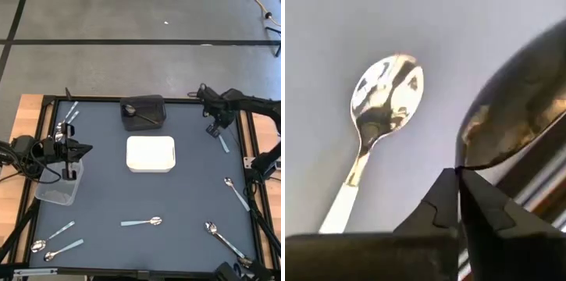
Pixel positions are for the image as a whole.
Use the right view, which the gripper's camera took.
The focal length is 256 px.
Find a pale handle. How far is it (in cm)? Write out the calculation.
Position in the image: (339, 210)
Edge pixels: (331, 206), (349, 215)
Size in the image = √((349 - 331)² + (215 - 206)²) = 20 px
True size ≈ 1.1 cm
Depth = focal length · true size / size in the image = 256 · 1.1 / 20 = 14.1 cm
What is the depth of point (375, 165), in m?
0.14
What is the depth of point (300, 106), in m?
0.11
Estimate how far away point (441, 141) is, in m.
0.14
